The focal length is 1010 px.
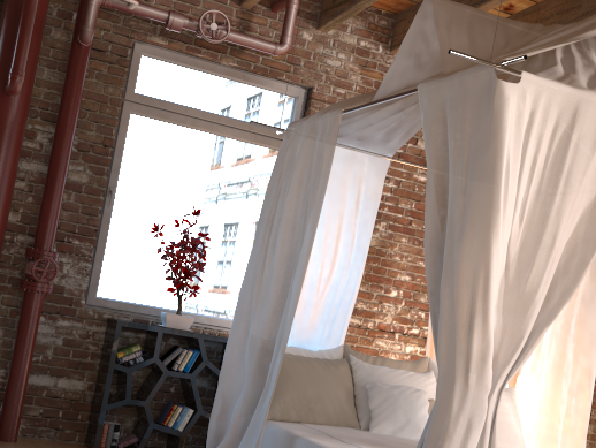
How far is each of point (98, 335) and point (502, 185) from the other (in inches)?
147

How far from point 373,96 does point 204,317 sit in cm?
246

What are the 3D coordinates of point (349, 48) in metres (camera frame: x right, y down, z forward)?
(0.37, -1.25, 7.42)

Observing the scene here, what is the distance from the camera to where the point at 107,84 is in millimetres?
6782

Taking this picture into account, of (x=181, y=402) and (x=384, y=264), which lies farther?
(x=384, y=264)

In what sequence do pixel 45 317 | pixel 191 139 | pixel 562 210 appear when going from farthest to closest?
pixel 191 139
pixel 45 317
pixel 562 210

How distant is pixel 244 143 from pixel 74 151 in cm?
119

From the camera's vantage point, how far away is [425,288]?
25.0ft

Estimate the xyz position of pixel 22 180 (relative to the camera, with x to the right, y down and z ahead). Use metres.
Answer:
(-1.74, -0.27, 6.56)

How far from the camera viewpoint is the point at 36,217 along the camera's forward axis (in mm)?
6590

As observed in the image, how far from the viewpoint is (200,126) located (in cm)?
707

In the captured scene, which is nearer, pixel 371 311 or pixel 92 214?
pixel 92 214

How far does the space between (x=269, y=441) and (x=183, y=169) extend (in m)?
2.45

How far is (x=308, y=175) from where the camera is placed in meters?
5.36

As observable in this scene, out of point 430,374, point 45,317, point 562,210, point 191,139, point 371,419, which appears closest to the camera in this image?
point 562,210

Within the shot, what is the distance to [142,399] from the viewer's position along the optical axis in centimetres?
659

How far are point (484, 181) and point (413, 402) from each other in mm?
2174

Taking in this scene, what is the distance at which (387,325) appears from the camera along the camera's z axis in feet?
24.6

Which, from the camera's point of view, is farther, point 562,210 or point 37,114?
point 37,114

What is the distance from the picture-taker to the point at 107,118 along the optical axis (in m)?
6.77

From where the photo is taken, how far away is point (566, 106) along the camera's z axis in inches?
153

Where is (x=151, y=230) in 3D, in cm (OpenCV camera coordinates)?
(-99, 5, 695)

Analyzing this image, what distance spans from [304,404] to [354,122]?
1594 mm
